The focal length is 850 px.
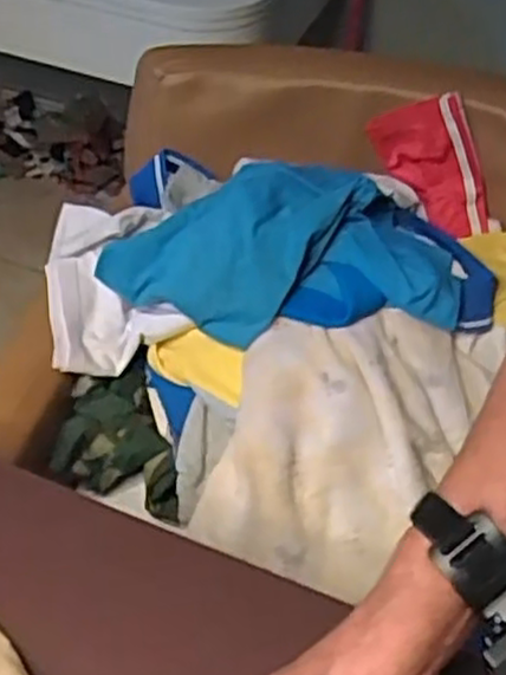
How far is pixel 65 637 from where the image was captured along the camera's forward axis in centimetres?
52.7

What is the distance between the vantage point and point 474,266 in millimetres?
909

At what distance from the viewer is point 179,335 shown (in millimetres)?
901

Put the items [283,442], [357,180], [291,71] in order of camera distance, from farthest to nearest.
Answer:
[291,71]
[357,180]
[283,442]

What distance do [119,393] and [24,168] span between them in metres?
1.401

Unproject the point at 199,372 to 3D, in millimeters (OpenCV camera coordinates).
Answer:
(-54, 35, 873)

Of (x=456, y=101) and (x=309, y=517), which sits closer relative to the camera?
(x=309, y=517)

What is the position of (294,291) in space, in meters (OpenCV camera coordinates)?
(0.042, -0.047, 0.853)

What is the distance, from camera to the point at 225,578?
0.562 metres

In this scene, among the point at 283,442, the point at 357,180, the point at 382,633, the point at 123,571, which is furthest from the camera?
the point at 357,180

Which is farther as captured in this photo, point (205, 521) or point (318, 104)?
point (318, 104)

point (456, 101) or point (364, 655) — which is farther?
point (456, 101)

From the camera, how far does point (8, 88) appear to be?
229.1 centimetres

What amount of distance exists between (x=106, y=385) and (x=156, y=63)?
373mm

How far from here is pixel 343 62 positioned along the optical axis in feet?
3.253

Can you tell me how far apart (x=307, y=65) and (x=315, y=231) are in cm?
24.4

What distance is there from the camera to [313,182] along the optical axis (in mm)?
925

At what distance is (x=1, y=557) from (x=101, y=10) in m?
0.916

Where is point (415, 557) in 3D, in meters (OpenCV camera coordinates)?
(0.081, 0.109, 0.431)

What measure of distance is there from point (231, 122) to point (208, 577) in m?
0.617

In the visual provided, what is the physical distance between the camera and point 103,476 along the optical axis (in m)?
0.883

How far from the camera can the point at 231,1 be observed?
1.589 meters

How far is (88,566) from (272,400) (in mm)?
278
